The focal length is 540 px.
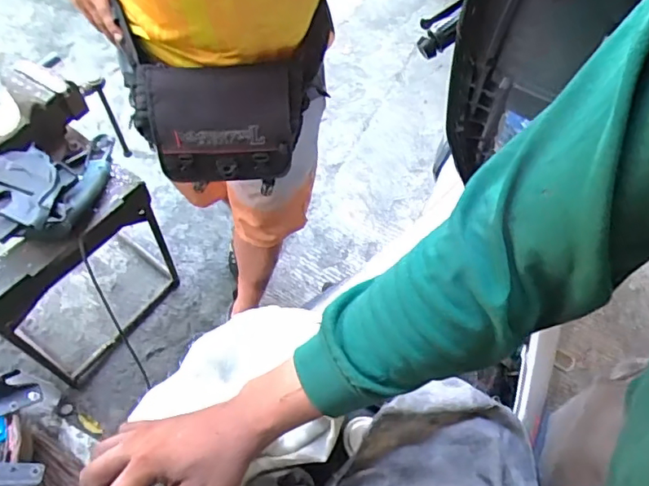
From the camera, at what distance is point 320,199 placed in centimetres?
166.3

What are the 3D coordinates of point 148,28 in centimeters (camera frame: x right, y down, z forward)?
(-25.5, -31.1, 77.9)

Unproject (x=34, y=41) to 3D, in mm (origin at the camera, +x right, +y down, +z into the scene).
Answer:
(-1049, -730, 1943)

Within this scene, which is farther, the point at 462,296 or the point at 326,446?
the point at 326,446

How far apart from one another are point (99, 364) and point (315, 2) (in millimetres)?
1054

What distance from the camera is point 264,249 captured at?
1.24 m

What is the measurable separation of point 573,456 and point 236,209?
80.0 cm

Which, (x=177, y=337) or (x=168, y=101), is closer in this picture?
(x=168, y=101)

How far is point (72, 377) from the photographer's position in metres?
1.36

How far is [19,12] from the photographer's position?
1.94 metres

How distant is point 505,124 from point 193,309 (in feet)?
3.48

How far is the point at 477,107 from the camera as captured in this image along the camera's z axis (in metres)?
0.64

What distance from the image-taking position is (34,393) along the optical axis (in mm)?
1047

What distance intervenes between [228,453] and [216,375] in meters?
0.13

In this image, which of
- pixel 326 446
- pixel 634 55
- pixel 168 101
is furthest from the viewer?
pixel 168 101

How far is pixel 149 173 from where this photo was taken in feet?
5.50

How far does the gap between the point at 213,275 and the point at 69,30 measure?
45.70 inches

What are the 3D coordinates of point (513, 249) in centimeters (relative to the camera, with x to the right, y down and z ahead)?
(12.5, 0.5, 35.5)

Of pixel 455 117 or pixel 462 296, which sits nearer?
pixel 462 296

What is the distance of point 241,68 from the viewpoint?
0.80m

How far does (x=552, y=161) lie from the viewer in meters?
0.32

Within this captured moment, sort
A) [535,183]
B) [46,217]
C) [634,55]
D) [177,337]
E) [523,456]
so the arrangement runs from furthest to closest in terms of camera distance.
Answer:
[177,337] > [46,217] > [523,456] > [535,183] > [634,55]

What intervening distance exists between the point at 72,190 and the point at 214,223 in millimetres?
630
